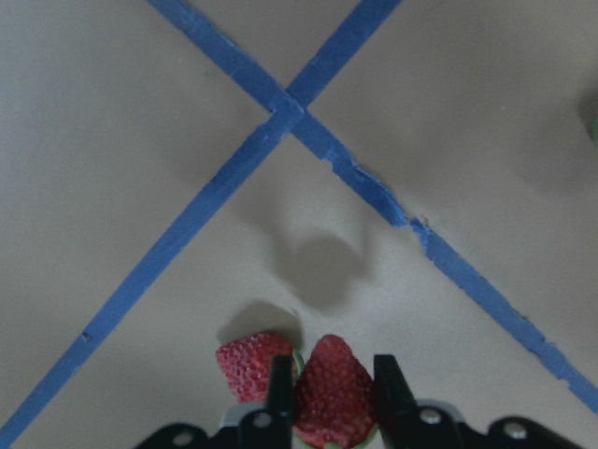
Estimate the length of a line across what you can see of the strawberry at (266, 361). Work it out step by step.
Real size ≈ 2.9 cm
Opposite edges: (228, 380), (293, 349)
Size in the image = √((293 - 228)² + (380 - 349)²) = 72 px
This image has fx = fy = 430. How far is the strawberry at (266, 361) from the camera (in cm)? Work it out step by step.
Depth = focal length × real size / size in the image = 430 × 2.9 / 72 = 17.3 cm
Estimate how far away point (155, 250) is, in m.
0.180
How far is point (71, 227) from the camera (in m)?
0.177
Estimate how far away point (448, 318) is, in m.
0.187
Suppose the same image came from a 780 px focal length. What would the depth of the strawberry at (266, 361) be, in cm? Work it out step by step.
Depth = focal length × real size / size in the image = 780 × 2.9 / 72 = 31.4 cm
